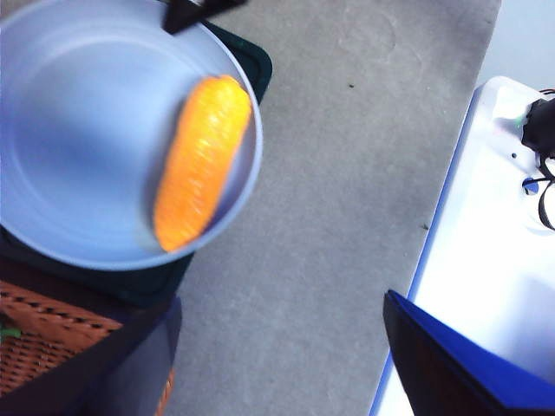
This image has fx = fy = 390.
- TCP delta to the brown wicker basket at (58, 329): 168 mm left, 116 mm down, 138 mm forward
